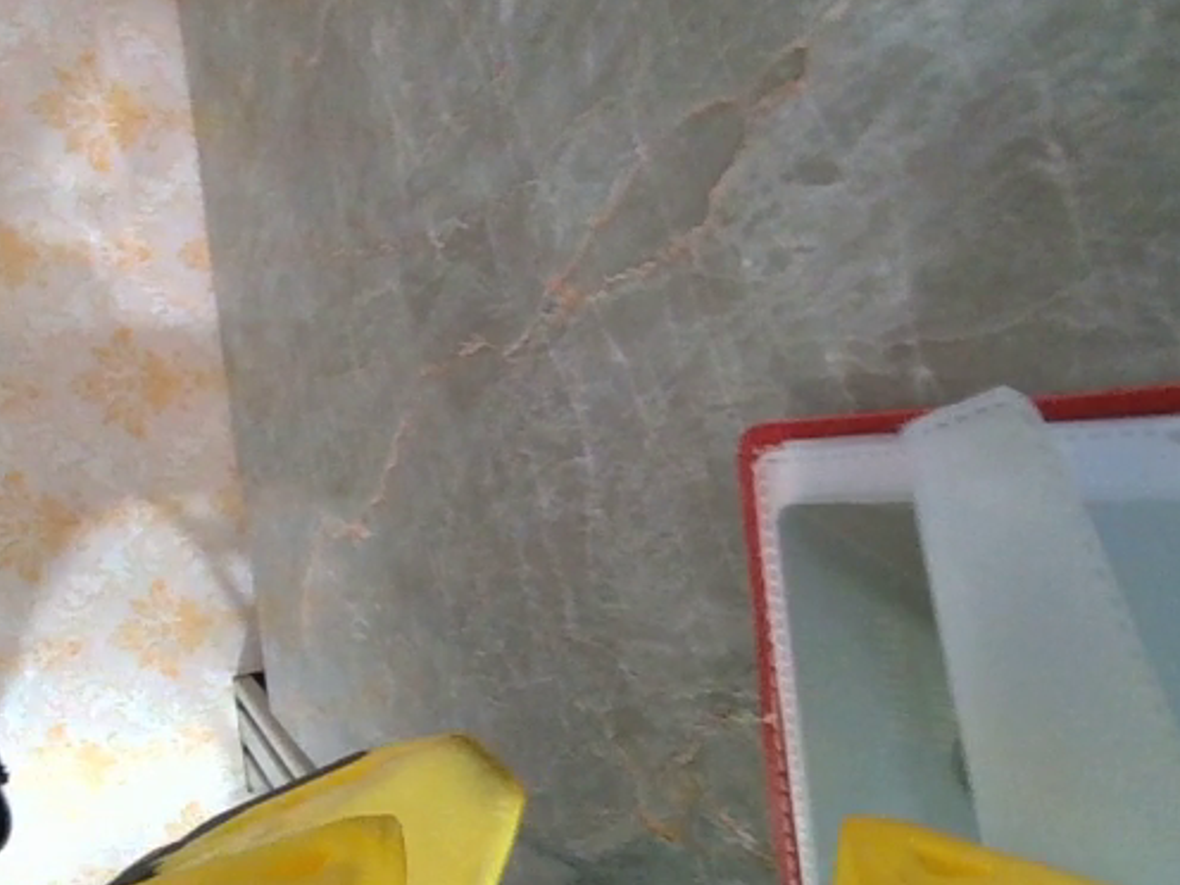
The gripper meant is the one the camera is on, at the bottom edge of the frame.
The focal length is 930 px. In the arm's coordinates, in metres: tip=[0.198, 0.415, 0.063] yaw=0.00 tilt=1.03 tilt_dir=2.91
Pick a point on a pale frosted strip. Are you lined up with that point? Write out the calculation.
Pale frosted strip: at (1062, 662)
Where the gripper would land if lowered vertically: (880, 761)
Offset right in the picture ≈ 0.025 m
Offset up in the picture ≈ 0.024 m
Picture right, in the arm's axes = (cos(yaw), sin(yaw)) = (cos(0.00), sin(0.00)) = (1.000, 0.000)
Picture up, in the arm's axes = (-sin(yaw), cos(yaw)) = (0.000, 1.000)
Move = offset right × picture right + offset up × picture up = 0.025 × (1.000, 0.000) + 0.024 × (0.000, 1.000) = (0.025, 0.024) m
Target = tip + move = (0.198, 0.415) + (0.025, 0.024) = (0.223, 0.439) m
Length of the move = √(0.025² + 0.024²) = 0.035 m
Lined up (within 0.02 m)? 0.035 ≥ 0.02, so no
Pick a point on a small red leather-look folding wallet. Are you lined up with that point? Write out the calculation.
Small red leather-look folding wallet: at (871, 638)
Where the gripper would land if lowered vertically: (880, 761)
Offset right in the picture ≈ -0.003 m
Offset up in the picture ≈ 0.014 m
Picture right, in the arm's axes = (cos(yaw), sin(yaw)) = (cos(0.00), sin(0.00)) = (1.000, 0.000)
Picture up, in the arm's axes = (-sin(yaw), cos(yaw)) = (0.000, 1.000)
Move = offset right × picture right + offset up × picture up = -0.003 × (1.000, 0.000) + 0.014 × (0.000, 1.000) = (-0.003, 0.014) m
Target = tip + move = (0.198, 0.415) + (-0.003, 0.014) = (0.195, 0.429) m
Length of the move = √((-0.003)² + 0.014²) = 0.014 m
Lined up (within 0.02 m)? 0.014 < 0.02, so yes
